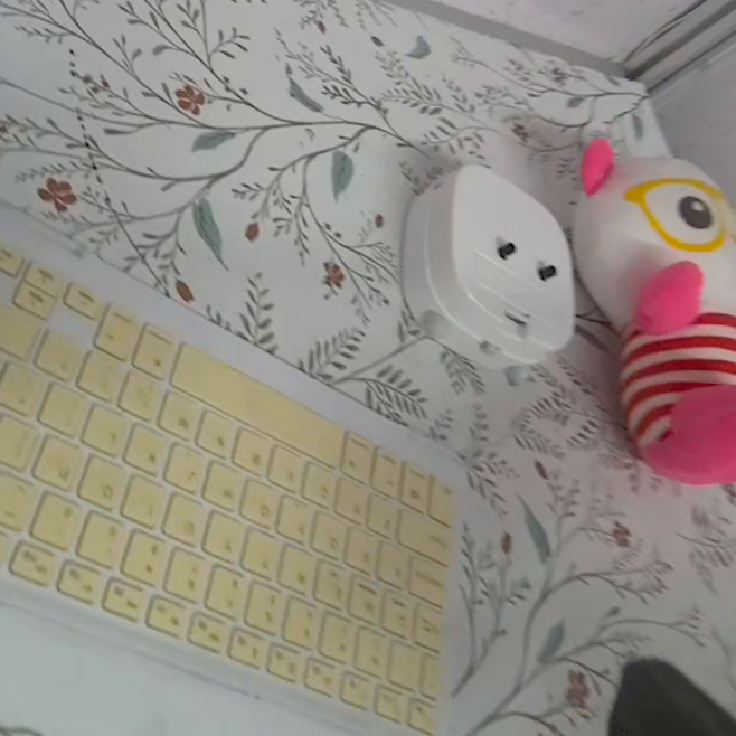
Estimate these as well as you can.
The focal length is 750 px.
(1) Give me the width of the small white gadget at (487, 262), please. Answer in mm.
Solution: 90 mm
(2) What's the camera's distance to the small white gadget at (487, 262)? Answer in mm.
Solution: 365 mm
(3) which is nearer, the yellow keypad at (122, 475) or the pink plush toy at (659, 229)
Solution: the yellow keypad
